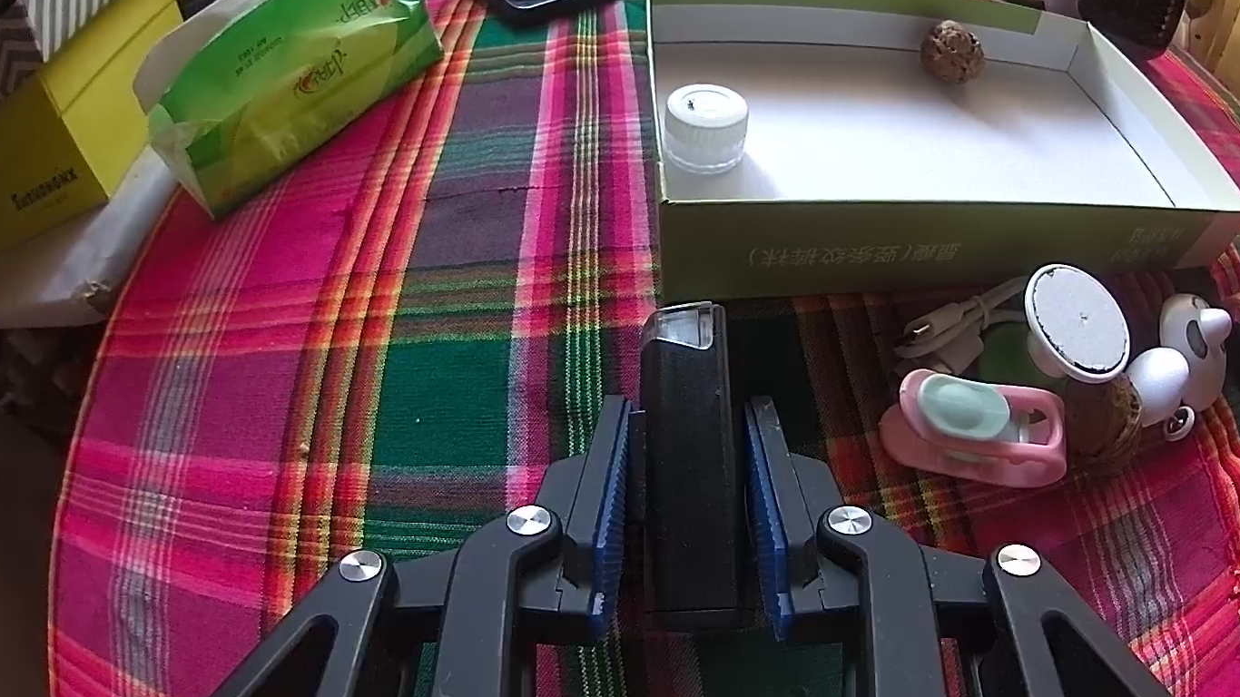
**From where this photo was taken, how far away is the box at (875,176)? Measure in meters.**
0.185 meters

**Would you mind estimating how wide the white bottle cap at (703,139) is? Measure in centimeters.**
2.6 centimeters

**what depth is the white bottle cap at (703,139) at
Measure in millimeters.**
169 millimeters

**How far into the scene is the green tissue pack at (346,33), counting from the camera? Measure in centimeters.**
18.7 centimeters

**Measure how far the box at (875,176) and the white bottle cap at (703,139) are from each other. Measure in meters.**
0.063 meters

